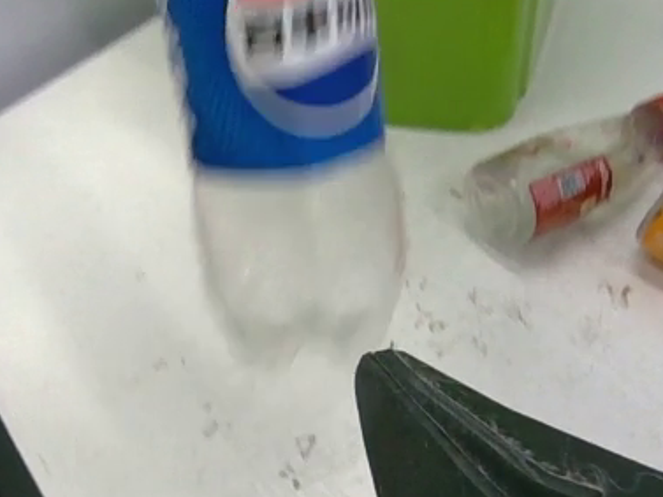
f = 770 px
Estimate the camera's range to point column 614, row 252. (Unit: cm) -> about 51.8 cm
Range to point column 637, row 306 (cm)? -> about 49.2 cm
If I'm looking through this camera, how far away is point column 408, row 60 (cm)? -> about 56.4 cm
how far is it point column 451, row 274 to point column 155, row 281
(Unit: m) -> about 0.203 m
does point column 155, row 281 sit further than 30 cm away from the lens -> yes
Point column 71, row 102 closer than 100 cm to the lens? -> yes
